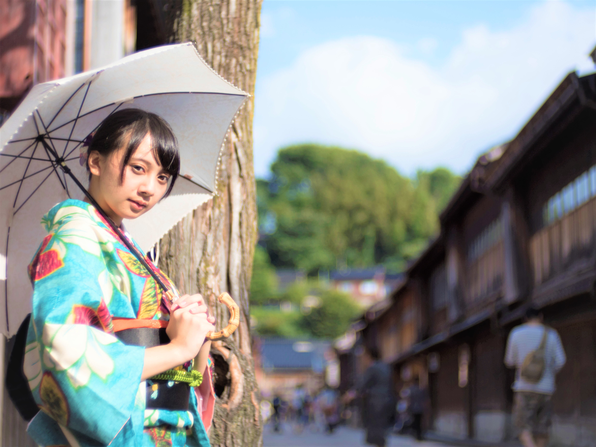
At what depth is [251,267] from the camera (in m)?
3.46

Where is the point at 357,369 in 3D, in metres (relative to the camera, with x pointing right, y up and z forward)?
(3.61, -8.88, 40.91)

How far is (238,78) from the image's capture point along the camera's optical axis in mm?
3461

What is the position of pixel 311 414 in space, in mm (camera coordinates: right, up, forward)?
(686, -9865, 34719)

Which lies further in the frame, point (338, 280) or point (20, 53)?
point (338, 280)

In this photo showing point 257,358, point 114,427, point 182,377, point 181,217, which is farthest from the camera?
point 257,358

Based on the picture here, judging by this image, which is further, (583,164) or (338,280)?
(338,280)

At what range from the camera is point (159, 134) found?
1.93 metres

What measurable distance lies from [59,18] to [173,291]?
620cm

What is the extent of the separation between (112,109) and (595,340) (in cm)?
965

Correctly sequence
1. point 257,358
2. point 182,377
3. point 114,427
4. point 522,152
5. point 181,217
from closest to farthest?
point 114,427 < point 182,377 < point 181,217 < point 522,152 < point 257,358

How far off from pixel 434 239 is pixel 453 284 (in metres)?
1.81

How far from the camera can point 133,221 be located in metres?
2.58

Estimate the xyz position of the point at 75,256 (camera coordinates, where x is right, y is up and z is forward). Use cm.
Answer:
(-54, -8, 164)

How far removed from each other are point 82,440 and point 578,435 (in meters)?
10.7

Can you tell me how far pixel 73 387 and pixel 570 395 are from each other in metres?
11.2

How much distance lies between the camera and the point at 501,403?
579 inches

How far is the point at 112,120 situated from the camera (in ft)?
6.42

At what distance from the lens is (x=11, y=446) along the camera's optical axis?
206 inches

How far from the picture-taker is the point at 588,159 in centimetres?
1068

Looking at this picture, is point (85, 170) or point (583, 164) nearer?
point (85, 170)

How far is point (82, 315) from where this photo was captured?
1562 millimetres

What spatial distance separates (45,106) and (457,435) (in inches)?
752
